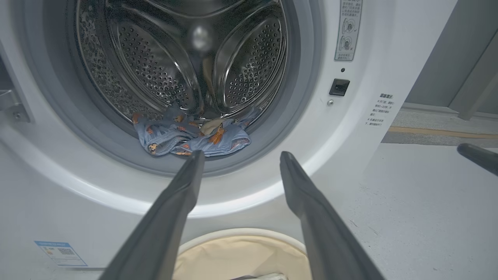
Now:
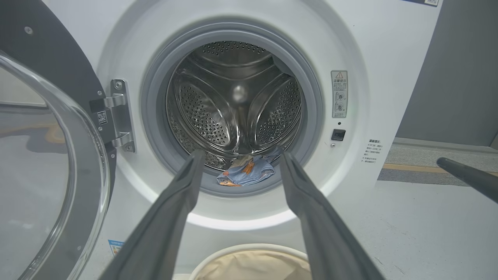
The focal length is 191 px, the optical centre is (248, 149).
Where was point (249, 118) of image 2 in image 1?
[216, 73]
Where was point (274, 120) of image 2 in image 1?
[246, 76]
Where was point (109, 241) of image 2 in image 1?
[36, 242]
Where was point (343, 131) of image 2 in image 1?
[346, 82]
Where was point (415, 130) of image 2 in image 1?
hidden
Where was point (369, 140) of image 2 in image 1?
[380, 95]
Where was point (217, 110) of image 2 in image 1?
[173, 63]
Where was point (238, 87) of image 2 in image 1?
[199, 29]
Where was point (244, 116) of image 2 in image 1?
[209, 71]
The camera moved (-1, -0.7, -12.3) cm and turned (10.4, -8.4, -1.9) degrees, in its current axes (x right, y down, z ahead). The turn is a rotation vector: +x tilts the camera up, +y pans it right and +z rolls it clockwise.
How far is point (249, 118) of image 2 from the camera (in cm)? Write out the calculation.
Same point in image 1: (216, 73)
Lens distortion: small
Corrected for the turn = (216, 73) rotated by (-10.4, 8.4, 1.9) degrees = (247, 111)
Shift in y = 111 - 118 = -7 px, too small to triangulate
Depth by eye: about 78.0 cm
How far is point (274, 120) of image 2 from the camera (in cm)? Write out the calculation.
Same point in image 1: (246, 76)
Lens distortion: small
Corrected for the turn = (246, 76) rotated by (-10.4, 8.4, 1.9) degrees = (275, 114)
Shift in y = 114 - 120 = -6 px, too small to triangulate
Depth by eye: about 76.5 cm
